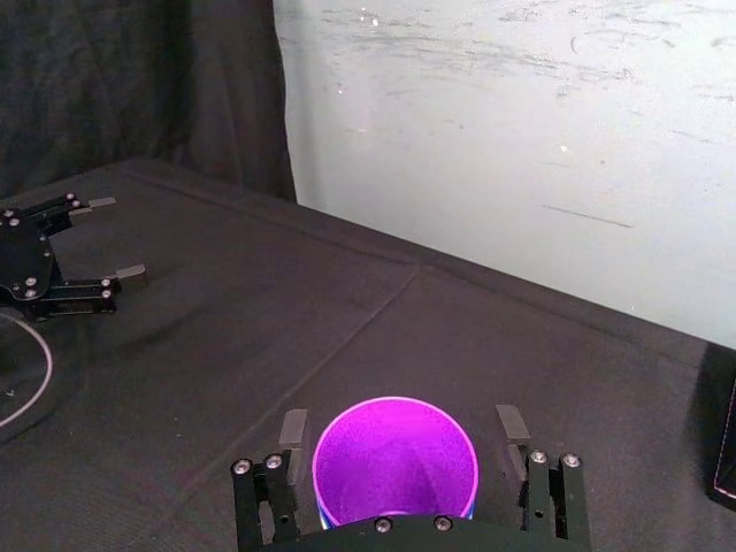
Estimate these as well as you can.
The camera's distance to the spot at pixel (x=221, y=61) is greater than its distance to the spot at pixel (x=406, y=533) by 64.0cm.
In camera coordinates, the spot at pixel (x=579, y=242) has a depth of 66.0cm.
Of the two, the spot at pixel (x=599, y=61) and the spot at pixel (x=535, y=493), the farther is the spot at pixel (x=599, y=61).
Looking through the camera, the spot at pixel (x=536, y=194) is about 66.4cm away.
The image puts the spot at pixel (x=240, y=222) at a depth of 56.3cm.
As the crow flies, the spot at pixel (x=221, y=61) to the spot at pixel (x=536, y=194) is 55.8cm.
